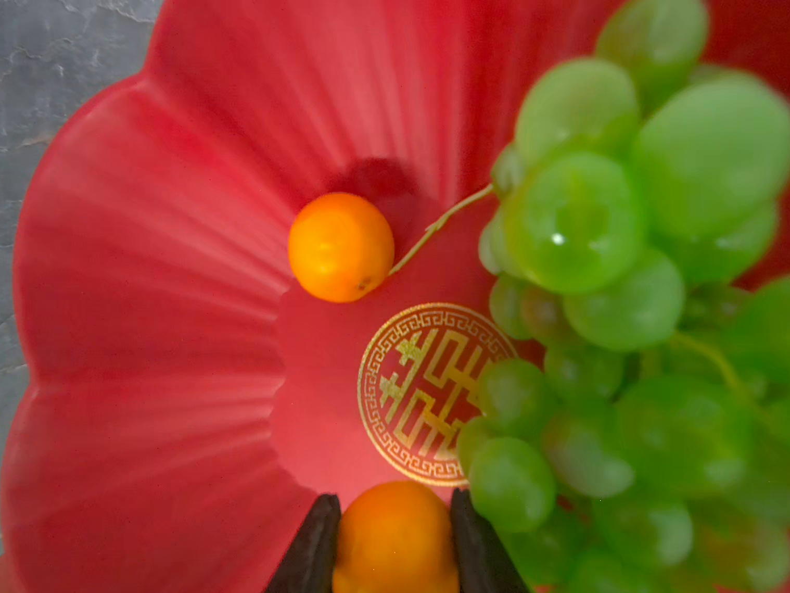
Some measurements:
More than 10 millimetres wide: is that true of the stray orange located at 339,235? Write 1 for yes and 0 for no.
1

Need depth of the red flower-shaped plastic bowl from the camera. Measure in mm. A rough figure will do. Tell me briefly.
The estimated depth of the red flower-shaped plastic bowl from the camera is 122 millimetres.

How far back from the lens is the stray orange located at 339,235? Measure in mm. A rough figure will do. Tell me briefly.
The stray orange located at 339,235 appears at a camera distance of 101 millimetres.

